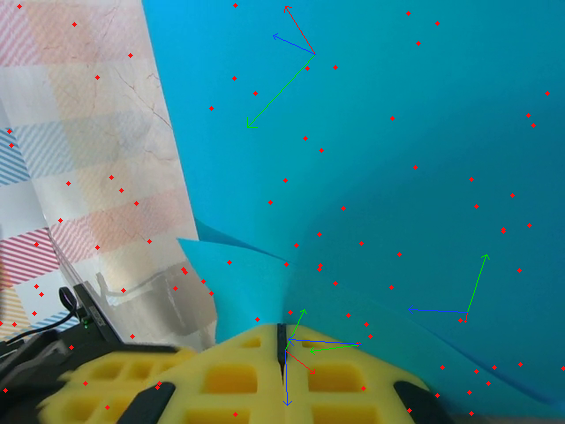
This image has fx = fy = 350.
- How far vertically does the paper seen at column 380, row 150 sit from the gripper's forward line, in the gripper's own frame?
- Up by 57 mm.
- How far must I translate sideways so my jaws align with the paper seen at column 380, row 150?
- Right by 15 mm.
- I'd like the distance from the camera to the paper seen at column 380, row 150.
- 55 mm.
